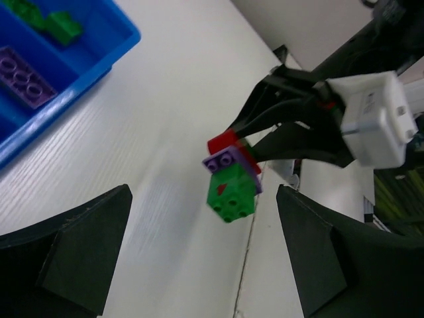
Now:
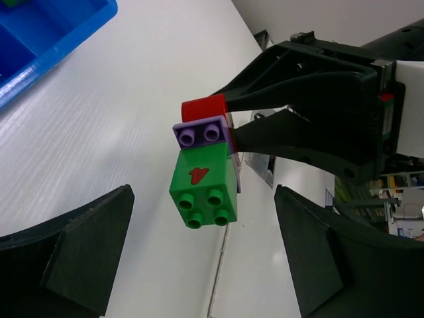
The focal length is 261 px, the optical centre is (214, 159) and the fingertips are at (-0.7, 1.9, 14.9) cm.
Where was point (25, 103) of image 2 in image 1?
[75, 114]
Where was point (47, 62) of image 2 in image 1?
[83, 83]
